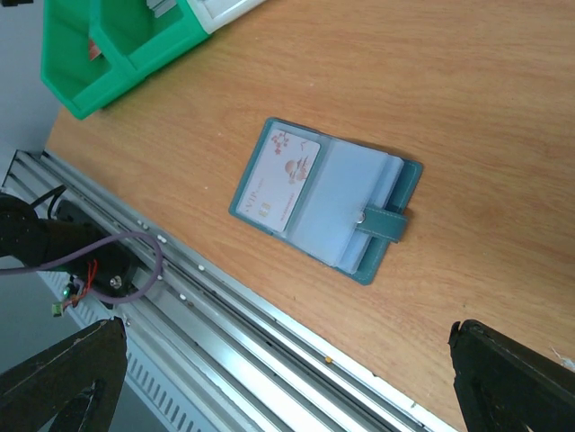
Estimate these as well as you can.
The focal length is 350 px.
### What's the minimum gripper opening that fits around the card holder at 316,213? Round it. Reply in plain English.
Probably around 10 centimeters.

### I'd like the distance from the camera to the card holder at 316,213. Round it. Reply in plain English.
29 centimeters, roughly.

